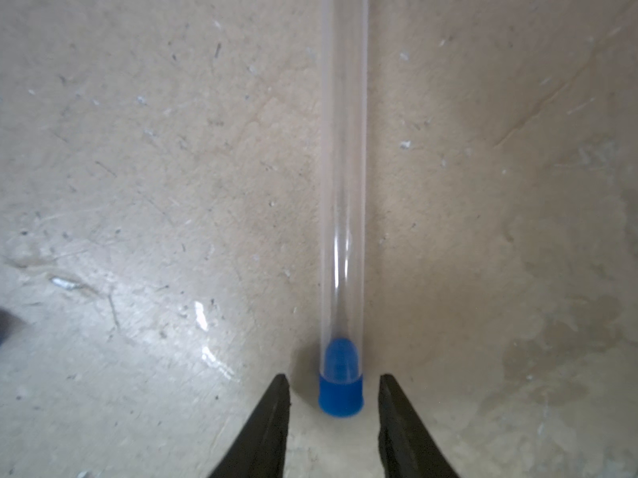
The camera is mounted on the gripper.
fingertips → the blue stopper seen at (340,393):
0.4 centimeters
